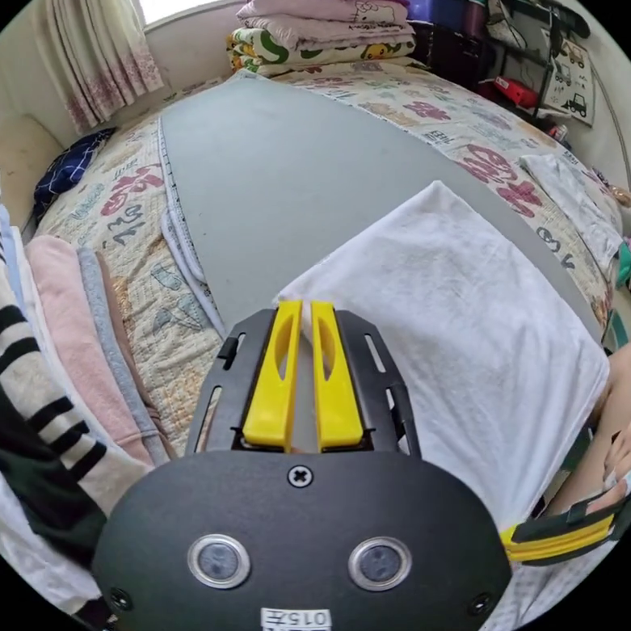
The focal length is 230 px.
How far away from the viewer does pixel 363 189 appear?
0.484m

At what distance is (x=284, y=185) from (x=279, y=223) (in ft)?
0.446

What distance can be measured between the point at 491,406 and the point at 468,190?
21.21 inches

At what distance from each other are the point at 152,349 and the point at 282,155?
624 mm

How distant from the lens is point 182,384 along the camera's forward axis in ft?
1.249

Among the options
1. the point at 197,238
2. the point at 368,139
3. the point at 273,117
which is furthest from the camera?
the point at 273,117

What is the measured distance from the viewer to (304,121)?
0.656 m

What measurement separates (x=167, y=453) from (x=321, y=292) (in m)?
0.398

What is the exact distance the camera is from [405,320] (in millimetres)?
327

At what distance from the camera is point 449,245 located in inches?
14.89

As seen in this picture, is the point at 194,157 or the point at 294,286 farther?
the point at 194,157

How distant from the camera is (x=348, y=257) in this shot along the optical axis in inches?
14.32

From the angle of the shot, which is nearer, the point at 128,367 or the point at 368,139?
the point at 128,367

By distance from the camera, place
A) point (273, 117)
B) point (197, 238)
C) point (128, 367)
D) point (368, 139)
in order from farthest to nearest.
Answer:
point (273, 117), point (368, 139), point (197, 238), point (128, 367)

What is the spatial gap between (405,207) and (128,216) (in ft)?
2.798

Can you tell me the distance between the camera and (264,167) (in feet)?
1.784

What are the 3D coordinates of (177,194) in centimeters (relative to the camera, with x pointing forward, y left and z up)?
(54.5, 41.7, 36.1)

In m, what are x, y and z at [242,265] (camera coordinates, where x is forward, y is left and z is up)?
(0.422, 0.142, 0.097)

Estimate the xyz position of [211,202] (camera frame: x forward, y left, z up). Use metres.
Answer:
(0.504, 0.269, 0.290)

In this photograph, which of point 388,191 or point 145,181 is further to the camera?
point 145,181

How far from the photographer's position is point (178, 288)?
0.457 meters

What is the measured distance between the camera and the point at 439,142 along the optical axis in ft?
2.045

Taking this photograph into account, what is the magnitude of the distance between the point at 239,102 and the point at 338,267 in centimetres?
124.8
